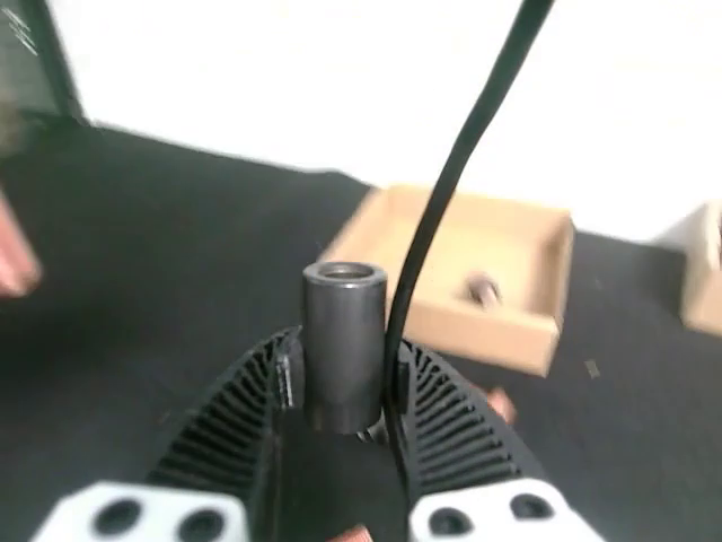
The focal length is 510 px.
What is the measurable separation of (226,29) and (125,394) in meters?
0.353

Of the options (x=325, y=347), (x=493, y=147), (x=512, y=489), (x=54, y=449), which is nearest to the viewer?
(x=512, y=489)

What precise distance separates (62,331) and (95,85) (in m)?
0.354

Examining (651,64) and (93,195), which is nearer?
(651,64)

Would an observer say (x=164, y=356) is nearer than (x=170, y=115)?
Yes

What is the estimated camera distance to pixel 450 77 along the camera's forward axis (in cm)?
43.1

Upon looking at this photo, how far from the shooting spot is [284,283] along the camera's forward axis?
450mm

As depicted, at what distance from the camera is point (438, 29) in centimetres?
41.4

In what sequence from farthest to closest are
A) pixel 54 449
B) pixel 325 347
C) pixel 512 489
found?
1. pixel 54 449
2. pixel 325 347
3. pixel 512 489

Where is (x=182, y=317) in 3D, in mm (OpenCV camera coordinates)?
(-142, 45, 422)

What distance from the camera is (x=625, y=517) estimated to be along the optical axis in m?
0.258

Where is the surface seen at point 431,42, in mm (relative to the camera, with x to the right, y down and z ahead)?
(63, -181, 422)

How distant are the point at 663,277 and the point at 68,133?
721 millimetres

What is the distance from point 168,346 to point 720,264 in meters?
0.392

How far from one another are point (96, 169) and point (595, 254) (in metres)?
0.589

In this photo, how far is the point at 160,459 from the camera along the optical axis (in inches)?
3.30

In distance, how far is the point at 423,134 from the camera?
1.549 ft

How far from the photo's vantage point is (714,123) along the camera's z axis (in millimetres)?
362

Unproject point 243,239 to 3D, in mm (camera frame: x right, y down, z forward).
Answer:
(-112, -23, 515)

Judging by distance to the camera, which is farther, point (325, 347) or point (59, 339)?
point (59, 339)

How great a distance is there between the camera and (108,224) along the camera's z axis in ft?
1.821

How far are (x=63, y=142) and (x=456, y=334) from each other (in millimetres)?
620

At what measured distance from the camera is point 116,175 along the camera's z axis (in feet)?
2.147
